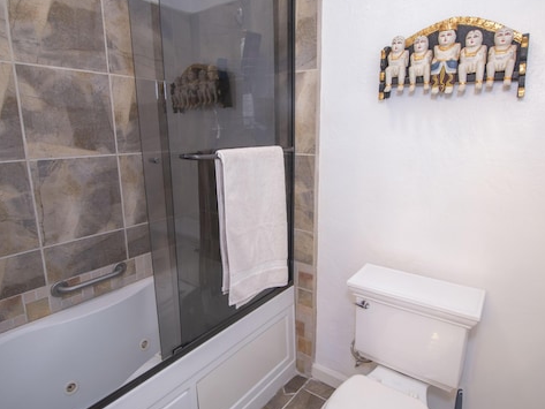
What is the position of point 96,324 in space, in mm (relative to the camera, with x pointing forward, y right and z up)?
(1497, -784, -532)

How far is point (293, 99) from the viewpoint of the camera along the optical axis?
1.62 metres

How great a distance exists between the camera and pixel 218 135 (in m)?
1.37

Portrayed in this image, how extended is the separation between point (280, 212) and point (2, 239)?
107cm

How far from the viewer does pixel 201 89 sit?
4.31ft

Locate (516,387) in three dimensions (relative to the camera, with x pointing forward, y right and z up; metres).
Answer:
(1.31, 0.95, -0.72)

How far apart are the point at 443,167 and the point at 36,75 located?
1.59m

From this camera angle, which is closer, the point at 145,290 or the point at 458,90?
the point at 458,90

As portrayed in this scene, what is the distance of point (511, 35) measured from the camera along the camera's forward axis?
1069 mm

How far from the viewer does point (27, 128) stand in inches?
49.1

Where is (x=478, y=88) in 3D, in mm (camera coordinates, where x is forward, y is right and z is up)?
(1166, 723, 408)

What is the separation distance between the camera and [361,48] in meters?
1.40

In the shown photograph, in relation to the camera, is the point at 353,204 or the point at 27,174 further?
the point at 353,204

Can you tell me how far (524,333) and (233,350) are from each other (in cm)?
117

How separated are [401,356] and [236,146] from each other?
3.56 ft

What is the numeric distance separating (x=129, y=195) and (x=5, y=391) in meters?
0.88

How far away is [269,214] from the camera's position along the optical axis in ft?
4.76

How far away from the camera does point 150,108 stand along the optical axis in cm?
130

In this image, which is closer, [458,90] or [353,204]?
[458,90]

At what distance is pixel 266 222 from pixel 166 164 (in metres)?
0.48

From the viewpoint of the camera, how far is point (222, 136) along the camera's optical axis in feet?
4.53
